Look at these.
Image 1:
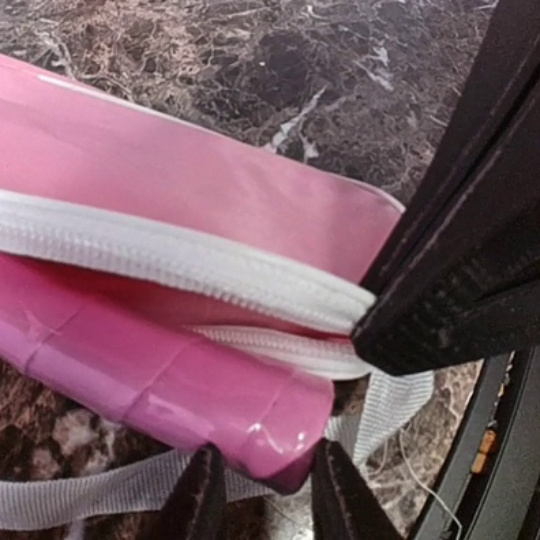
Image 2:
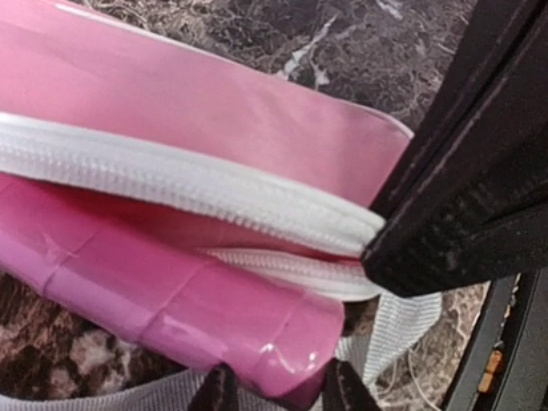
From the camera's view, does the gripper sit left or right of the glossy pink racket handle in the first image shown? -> Right
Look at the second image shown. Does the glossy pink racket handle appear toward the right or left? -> Left
